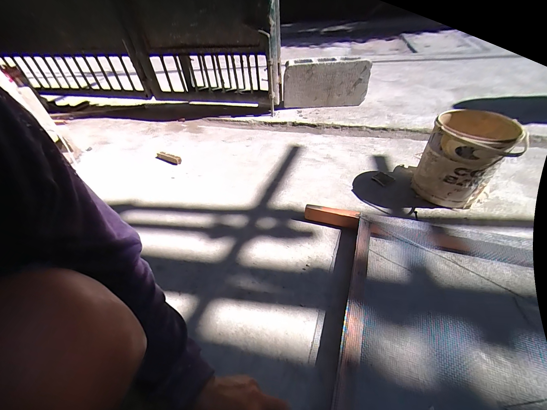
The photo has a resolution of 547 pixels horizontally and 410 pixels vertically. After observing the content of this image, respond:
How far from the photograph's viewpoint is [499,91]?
1.086m

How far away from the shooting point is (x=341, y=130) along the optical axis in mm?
1050

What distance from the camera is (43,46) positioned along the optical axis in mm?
1189

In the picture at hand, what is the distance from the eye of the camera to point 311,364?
1.324ft

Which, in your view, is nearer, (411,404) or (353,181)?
(411,404)

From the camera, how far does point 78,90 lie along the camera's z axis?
135.9cm

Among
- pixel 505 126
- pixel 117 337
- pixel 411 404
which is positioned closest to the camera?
pixel 117 337

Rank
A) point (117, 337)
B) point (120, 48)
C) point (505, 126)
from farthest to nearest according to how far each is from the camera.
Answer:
point (120, 48)
point (505, 126)
point (117, 337)

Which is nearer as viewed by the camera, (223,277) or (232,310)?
(232,310)

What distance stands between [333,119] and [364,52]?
3.763 feet

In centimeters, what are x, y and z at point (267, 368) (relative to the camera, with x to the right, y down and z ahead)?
(-1.0, 28.3, 40.3)

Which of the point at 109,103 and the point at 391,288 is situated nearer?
the point at 391,288

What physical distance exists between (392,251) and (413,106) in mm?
918

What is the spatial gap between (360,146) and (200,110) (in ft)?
2.801

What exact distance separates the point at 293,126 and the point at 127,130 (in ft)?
2.736

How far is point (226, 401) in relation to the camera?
0.991ft

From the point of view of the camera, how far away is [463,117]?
1.980 feet

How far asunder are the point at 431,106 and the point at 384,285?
98.9cm

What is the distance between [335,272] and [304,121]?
79.7cm

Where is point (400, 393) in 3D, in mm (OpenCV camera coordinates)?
(196, 292, 361)

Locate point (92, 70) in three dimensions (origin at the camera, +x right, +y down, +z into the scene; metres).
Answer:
(-0.999, -0.744, 1.289)

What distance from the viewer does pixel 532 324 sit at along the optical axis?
0.411 m

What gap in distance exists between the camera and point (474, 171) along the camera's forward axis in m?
0.551
